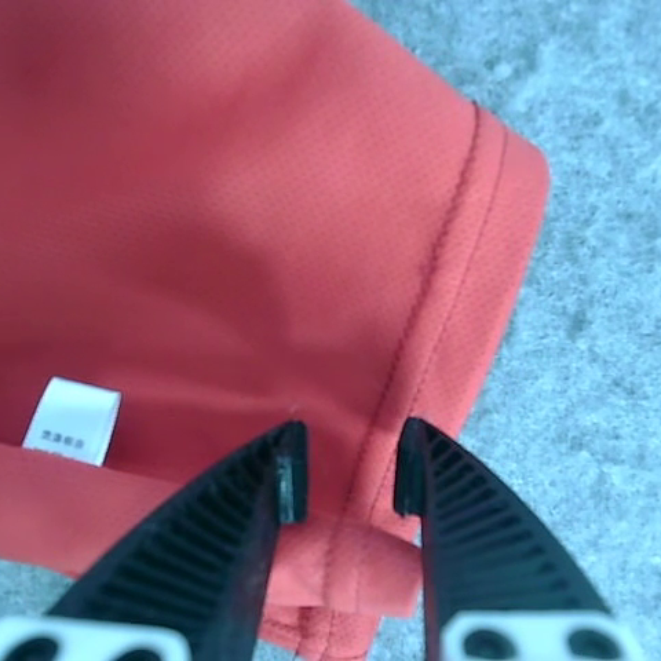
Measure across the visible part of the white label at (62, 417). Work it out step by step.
Actual size ≈ 1.7 cm
Opposite edges: (34, 410), (113, 430)
Size in pixels = √((113 - 34)² + (430 - 410)²) = 81 px
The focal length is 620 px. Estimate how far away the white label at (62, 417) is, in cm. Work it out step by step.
Distance = focal length · actual size / size in pixels = 620 · 1.7 / 81 = 13.0 cm
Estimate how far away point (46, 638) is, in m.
0.068
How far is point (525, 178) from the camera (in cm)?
12.9
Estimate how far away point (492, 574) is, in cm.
8.4
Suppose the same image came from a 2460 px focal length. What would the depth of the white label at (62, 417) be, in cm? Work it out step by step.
Distance = focal length · actual size / size in pixels = 2460 · 1.7 / 81 = 51.6 cm
